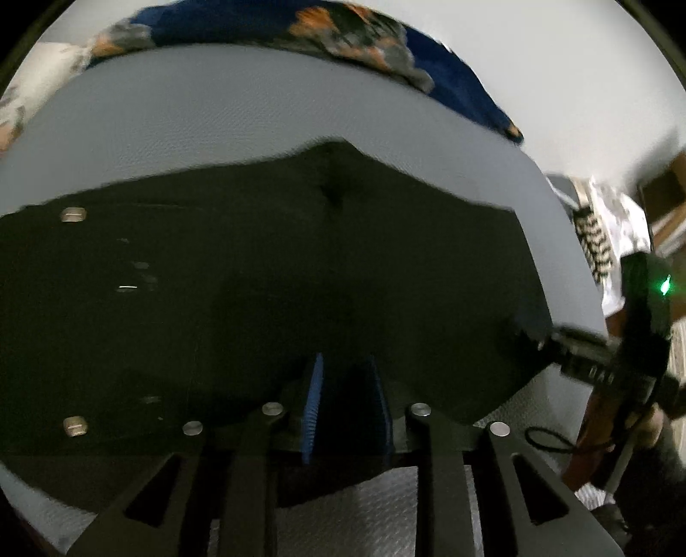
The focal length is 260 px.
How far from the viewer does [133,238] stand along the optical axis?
0.13 m

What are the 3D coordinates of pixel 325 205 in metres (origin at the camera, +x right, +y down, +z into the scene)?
(-0.012, -0.063, 0.198)

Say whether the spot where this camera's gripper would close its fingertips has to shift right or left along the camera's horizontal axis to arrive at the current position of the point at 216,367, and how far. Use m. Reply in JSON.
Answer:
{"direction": "left", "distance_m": 0.065}

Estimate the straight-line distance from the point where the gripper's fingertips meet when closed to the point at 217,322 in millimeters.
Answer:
70

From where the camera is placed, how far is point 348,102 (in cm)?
31.1

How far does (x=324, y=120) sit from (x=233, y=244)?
0.21 metres

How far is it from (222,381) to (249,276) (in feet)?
0.21

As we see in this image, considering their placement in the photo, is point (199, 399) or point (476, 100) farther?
point (476, 100)

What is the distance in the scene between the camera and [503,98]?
0.46 metres

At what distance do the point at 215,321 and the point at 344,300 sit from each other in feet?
0.26

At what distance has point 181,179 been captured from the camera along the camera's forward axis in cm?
16.4

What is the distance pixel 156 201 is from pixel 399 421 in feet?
0.65

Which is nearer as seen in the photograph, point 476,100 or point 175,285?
point 175,285

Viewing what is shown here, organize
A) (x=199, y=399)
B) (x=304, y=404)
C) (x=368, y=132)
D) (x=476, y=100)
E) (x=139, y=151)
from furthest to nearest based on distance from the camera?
(x=476, y=100)
(x=368, y=132)
(x=139, y=151)
(x=199, y=399)
(x=304, y=404)

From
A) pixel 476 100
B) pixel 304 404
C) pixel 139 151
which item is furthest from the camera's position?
pixel 476 100

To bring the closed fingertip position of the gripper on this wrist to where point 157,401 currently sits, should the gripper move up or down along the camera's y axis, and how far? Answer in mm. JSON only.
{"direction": "down", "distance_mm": 22}

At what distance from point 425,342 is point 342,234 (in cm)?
9.9

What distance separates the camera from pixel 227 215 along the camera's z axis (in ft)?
0.54

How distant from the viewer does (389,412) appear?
8.5 cm

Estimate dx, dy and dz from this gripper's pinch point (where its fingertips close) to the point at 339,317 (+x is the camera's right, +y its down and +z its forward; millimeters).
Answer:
(-1, -17, 35)

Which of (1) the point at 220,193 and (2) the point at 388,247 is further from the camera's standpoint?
(2) the point at 388,247

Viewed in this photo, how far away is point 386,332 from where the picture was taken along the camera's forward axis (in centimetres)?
17.6

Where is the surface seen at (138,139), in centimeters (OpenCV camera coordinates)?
(-19.6, -14.4, 17.1)

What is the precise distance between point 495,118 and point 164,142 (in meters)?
0.67

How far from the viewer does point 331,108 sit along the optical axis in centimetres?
28.9

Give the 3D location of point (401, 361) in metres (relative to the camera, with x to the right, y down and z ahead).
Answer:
(0.040, 0.049, 0.172)

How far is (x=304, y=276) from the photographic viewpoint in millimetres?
168
